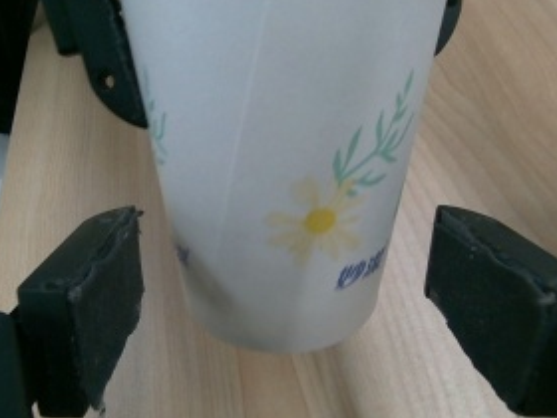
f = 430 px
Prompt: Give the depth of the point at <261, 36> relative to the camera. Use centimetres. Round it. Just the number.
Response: 7

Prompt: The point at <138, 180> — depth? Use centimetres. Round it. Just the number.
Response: 22

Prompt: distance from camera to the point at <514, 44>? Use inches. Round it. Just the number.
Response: 10

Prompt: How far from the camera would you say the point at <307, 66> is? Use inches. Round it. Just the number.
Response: 3

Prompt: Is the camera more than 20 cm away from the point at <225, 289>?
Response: No

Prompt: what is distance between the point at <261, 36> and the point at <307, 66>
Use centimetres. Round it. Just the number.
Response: 1

